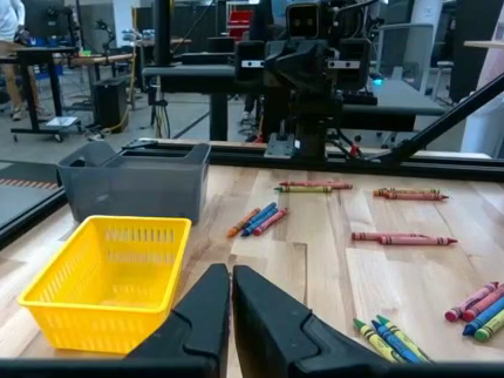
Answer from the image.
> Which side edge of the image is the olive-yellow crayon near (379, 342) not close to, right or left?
Left.
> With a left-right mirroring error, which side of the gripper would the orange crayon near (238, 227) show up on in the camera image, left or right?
Left.
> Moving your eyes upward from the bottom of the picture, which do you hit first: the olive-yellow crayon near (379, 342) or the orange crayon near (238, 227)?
The olive-yellow crayon.
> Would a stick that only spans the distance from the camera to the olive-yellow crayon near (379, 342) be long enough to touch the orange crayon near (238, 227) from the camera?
No.
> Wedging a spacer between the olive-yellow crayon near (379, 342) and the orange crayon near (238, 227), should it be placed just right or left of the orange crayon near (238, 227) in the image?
Right.
